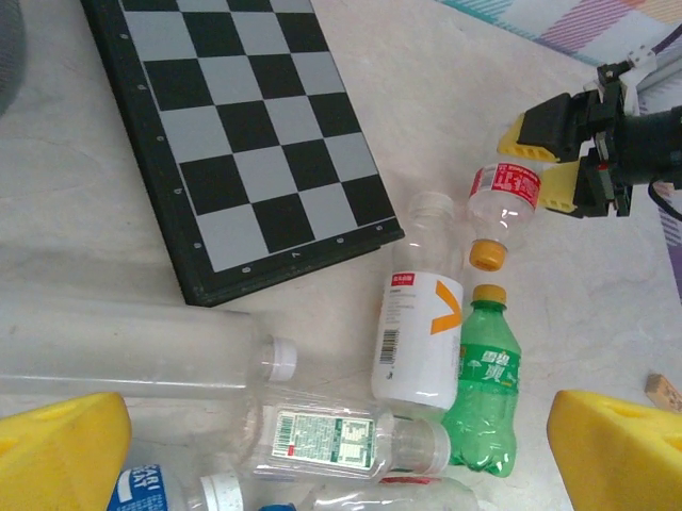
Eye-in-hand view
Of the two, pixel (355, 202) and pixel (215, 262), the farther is pixel (355, 202).
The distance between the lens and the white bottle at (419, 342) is 311 mm.
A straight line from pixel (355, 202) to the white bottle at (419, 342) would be 122 mm long.
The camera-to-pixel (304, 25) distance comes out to 365 mm.
